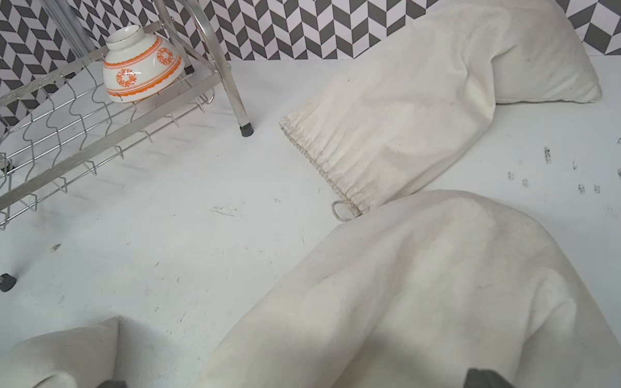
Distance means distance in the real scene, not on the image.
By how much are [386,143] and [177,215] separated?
8.73 inches

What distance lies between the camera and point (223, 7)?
1.741 feet

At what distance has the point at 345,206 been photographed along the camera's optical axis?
328 mm

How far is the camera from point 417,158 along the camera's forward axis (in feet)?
1.071

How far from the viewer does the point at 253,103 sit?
46.9cm

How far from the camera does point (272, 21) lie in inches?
20.45

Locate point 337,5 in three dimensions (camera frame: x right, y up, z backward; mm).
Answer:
(34, 236, -469)

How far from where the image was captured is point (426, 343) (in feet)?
0.550

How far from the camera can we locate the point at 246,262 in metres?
0.303

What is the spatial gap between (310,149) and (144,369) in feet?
0.780

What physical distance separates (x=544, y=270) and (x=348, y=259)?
0.087m

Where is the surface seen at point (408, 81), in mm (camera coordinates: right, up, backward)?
(90, 99, -342)

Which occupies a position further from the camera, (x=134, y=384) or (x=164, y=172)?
(x=164, y=172)

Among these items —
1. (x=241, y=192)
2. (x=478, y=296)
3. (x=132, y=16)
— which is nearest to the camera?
(x=478, y=296)

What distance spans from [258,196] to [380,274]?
0.197m

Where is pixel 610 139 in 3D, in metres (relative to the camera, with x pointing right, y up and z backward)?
(0.264, 0.047, -0.346)

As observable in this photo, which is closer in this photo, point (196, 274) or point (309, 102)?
point (196, 274)

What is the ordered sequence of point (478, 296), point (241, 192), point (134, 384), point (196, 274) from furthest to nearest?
1. point (241, 192)
2. point (196, 274)
3. point (134, 384)
4. point (478, 296)

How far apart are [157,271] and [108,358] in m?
0.082

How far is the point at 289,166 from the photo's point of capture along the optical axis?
0.374 metres

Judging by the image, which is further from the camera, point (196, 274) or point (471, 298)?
point (196, 274)

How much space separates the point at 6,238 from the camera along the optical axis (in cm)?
37.7

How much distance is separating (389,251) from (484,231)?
0.047 m
